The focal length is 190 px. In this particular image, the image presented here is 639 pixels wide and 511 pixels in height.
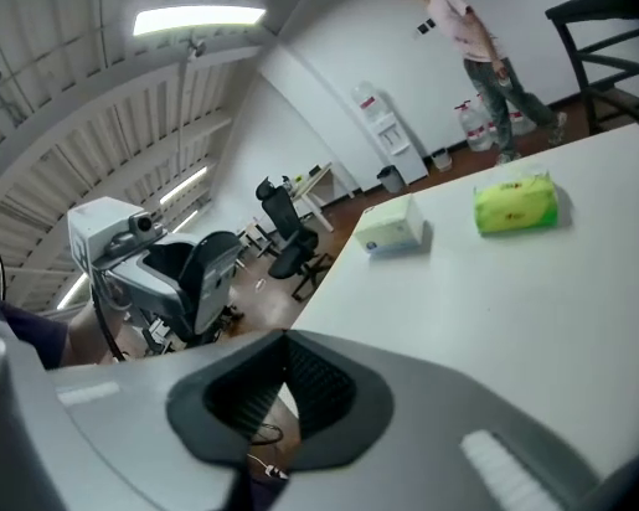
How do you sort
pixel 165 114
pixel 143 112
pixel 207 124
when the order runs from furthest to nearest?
1. pixel 207 124
2. pixel 165 114
3. pixel 143 112

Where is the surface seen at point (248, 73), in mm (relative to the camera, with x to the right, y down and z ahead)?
(-1024, -2909, 2062)

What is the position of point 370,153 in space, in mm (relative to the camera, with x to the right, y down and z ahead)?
(725, -1370, 2330)

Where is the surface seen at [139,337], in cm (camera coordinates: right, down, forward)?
(-336.8, 170.6, 248.8)

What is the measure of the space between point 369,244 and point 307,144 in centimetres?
295.7

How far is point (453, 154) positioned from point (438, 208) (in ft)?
7.60

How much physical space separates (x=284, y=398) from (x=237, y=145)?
421.8 centimetres

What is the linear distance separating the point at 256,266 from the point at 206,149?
301.7 cm

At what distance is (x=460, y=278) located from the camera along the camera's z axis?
27.1 centimetres

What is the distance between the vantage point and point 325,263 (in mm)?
2187

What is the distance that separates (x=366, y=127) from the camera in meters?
2.10

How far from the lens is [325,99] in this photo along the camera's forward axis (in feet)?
6.50

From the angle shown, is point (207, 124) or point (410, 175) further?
point (207, 124)

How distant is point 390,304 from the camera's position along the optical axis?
13.10 inches

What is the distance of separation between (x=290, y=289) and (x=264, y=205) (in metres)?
1.09

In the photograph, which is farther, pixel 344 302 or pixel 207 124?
pixel 207 124

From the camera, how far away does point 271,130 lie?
2784 mm

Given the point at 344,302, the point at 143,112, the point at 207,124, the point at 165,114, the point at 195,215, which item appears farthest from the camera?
the point at 195,215

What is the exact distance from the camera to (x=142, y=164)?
1.90m

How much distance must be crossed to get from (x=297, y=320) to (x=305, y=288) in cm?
168.2

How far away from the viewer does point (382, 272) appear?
40.2 centimetres

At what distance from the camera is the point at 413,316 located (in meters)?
0.28
